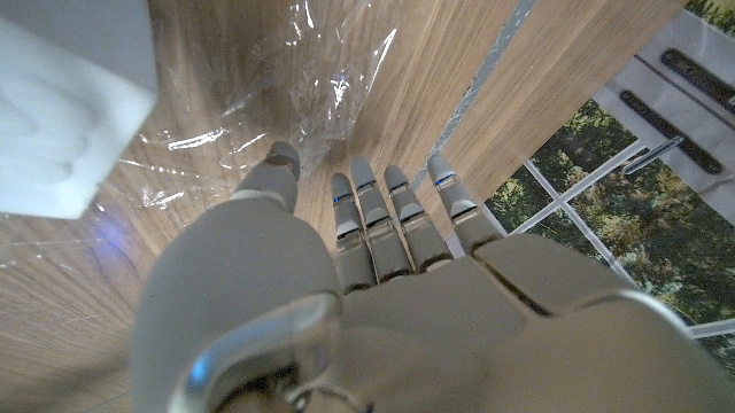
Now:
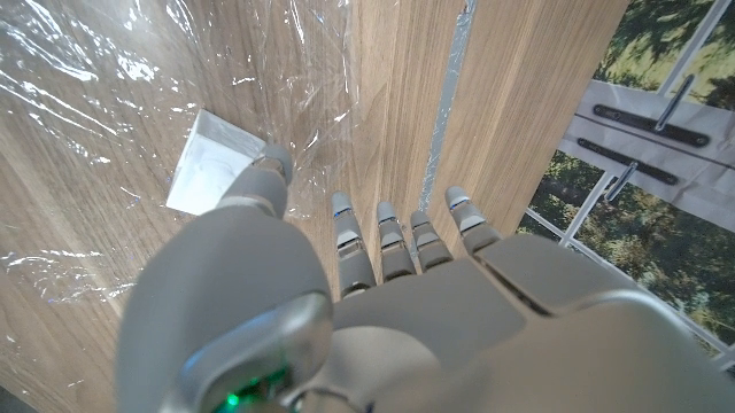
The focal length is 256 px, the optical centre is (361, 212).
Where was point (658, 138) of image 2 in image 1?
[726, 114]
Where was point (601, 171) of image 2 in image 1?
[633, 138]
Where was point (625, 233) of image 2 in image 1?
[627, 211]
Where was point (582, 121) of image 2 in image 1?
[641, 67]
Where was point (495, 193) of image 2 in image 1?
[510, 143]
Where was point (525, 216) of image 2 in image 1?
[522, 168]
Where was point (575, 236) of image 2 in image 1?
[570, 202]
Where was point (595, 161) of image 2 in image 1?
[632, 124]
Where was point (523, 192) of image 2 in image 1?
[534, 143]
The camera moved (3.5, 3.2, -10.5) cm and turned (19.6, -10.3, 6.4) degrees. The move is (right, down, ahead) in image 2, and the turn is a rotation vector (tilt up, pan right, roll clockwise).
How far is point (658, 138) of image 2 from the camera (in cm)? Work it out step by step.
In image 1: (726, 114)
Lens distortion: small, but non-square pixels can throw off triangulation
Estimated depth ≈ 32.2 cm
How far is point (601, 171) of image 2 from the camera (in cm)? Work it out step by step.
In image 1: (633, 138)
Lens distortion: small
Corrected for the turn = (633, 138) rotated by (-19.6, 10.3, -6.4) degrees = (721, 184)
Disparity in x = 721 − 601 = 120 px
Pixels from centre = 721 − 361 = 360 px
Depth = (focal length × move right − pixels from centre × move ahead) ÷ disparity = (256 × 3.5 − 360 × (-10.5)) ÷ 120 = (896 − (-3780)) ÷ 120 = 4676 ÷ 120 = 39.0 cm
